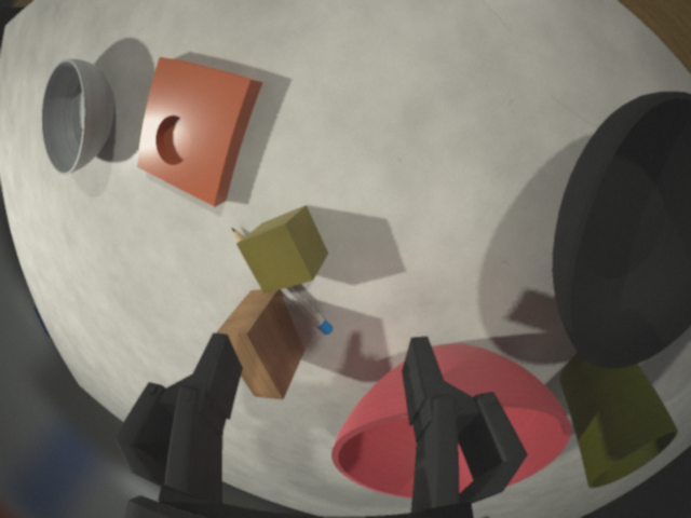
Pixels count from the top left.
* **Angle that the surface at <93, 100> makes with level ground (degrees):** 84
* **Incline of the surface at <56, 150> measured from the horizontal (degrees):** 83
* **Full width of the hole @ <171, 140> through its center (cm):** 3.5
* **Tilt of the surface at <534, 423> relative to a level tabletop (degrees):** 68
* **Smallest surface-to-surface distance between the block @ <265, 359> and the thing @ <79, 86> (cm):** 18.4
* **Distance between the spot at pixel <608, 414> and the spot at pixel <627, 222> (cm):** 13.9
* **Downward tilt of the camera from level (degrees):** 61
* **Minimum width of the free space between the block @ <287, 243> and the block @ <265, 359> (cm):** 2.0
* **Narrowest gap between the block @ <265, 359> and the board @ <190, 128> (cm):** 7.3
